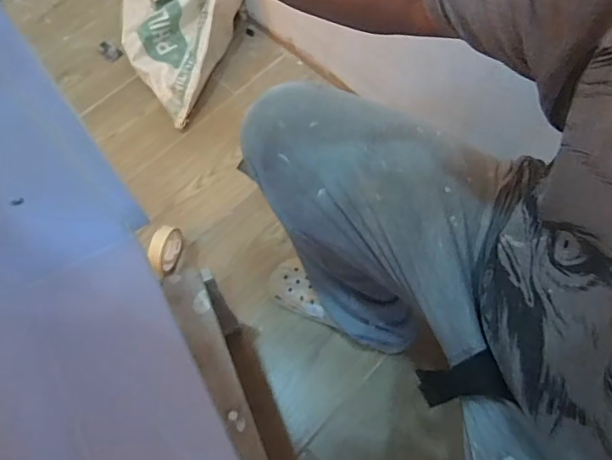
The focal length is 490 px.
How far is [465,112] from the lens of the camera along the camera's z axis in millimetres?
914

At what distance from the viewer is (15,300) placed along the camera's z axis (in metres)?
0.492

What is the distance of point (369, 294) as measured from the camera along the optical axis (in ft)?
2.373

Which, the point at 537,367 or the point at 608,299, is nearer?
the point at 608,299

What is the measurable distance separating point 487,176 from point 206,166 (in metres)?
0.648

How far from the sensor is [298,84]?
51.1 cm

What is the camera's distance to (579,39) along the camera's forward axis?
28.5 cm

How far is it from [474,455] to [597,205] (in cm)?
26.1

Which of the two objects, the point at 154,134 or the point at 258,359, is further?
the point at 154,134

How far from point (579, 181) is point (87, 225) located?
0.462m

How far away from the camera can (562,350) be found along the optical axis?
14.21 inches

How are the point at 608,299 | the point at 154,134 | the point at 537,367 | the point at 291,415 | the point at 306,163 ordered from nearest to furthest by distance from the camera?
the point at 608,299 → the point at 537,367 → the point at 306,163 → the point at 291,415 → the point at 154,134

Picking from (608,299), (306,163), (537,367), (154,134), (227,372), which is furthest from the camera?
(154,134)

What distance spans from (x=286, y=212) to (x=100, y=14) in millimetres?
988

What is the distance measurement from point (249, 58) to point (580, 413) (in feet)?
3.270

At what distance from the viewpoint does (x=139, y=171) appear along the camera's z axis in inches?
39.62

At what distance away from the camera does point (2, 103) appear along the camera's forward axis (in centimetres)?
36.5

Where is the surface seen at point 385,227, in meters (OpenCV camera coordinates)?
(0.081, -0.003, 0.499)

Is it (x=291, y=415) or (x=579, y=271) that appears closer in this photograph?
(x=579, y=271)

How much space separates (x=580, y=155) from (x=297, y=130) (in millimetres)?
264

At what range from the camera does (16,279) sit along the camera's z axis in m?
0.490

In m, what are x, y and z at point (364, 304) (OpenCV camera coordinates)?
(0.088, 0.111, 0.730)

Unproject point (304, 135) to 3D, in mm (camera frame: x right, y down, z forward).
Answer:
(-1, -95, 488)
